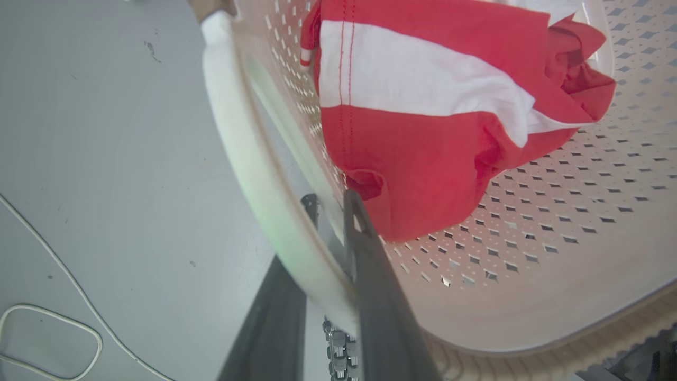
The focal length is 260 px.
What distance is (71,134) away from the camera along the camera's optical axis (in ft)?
1.47

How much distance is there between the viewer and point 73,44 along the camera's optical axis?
418 mm

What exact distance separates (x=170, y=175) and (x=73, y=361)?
482 mm

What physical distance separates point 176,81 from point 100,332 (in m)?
0.54

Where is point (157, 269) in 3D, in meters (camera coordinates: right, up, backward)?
(-0.354, -0.171, -0.501)

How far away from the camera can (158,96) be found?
0.44 m

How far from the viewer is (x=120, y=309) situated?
0.51 meters

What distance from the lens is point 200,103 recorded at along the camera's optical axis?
44.4 cm

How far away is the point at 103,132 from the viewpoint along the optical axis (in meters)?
0.45

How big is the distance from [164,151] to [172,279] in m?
0.26

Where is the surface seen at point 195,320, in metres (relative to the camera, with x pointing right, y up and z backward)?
(-0.296, -0.289, -0.532)

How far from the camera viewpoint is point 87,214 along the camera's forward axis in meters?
0.48

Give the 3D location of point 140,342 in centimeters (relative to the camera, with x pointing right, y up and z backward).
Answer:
(-41.9, -34.2, -53.1)

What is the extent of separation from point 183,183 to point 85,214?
0.21m

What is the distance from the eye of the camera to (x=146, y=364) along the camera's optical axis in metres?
0.55

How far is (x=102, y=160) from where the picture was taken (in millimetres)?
459

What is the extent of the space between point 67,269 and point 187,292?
9.46 inches

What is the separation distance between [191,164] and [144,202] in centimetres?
12.5
